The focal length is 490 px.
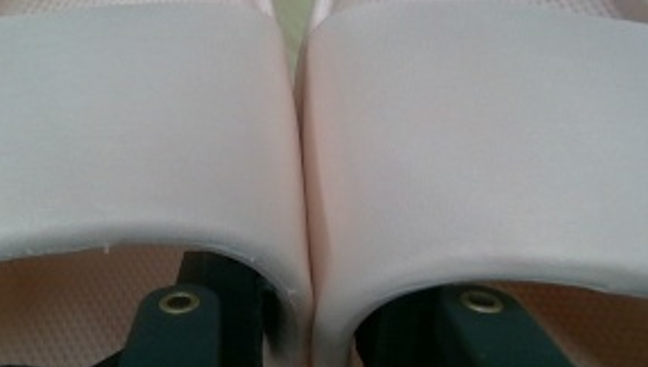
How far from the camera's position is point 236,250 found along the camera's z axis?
8.3 centimetres

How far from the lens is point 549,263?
0.079m

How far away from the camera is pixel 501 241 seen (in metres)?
0.081

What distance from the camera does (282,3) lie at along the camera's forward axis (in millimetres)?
483

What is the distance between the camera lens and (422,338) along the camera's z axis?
82 millimetres

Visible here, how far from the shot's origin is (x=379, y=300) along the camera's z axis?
8.2 cm
